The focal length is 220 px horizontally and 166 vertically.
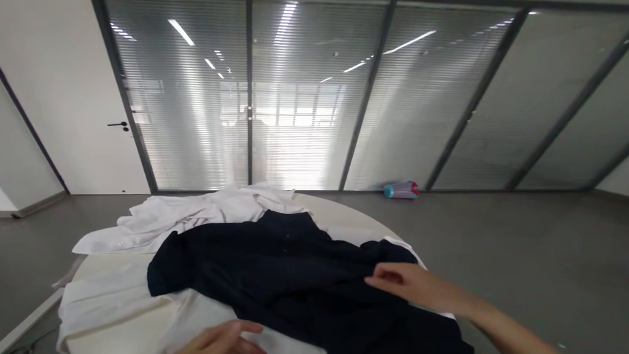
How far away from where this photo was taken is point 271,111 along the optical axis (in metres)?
5.689

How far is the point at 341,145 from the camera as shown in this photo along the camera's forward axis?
252.2 centimetres

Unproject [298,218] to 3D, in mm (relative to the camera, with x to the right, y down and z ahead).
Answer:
(-48, 158, 624)

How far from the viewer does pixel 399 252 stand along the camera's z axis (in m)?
0.542

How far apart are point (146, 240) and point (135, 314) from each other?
0.235 metres

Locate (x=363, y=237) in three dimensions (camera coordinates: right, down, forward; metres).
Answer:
(0.122, 0.213, 0.601)

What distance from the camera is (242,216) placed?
57.1 centimetres

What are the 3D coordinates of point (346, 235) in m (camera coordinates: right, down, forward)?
(0.082, 0.209, 0.598)

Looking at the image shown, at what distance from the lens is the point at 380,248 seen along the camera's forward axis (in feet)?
1.786

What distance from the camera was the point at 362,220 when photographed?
71.9 cm

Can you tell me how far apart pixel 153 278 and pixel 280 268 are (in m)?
0.252

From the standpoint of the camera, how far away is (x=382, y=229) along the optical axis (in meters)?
0.671

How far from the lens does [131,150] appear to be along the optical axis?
1810 mm

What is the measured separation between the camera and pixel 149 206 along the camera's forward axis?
0.558 m
